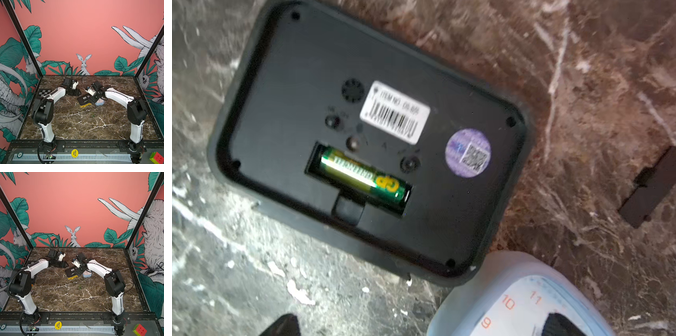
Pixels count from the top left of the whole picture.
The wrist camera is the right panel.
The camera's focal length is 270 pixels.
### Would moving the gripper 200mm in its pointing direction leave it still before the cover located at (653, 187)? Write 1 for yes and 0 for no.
0

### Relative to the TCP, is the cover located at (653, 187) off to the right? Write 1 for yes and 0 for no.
1

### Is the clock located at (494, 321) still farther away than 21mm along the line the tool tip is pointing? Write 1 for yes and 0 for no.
1

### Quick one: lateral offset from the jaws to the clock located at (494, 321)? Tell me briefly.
40mm right or so.

